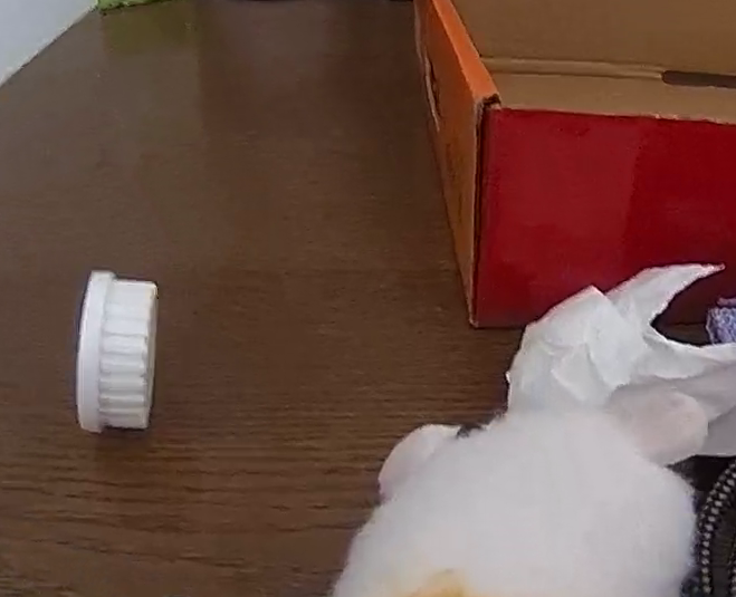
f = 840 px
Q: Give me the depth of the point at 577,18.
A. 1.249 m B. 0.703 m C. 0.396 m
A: C
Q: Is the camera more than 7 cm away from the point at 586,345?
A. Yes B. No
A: A
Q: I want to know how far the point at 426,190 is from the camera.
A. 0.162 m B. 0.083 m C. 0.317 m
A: C
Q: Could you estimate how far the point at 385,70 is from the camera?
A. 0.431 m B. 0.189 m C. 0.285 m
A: A
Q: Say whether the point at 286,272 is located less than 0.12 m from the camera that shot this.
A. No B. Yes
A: A
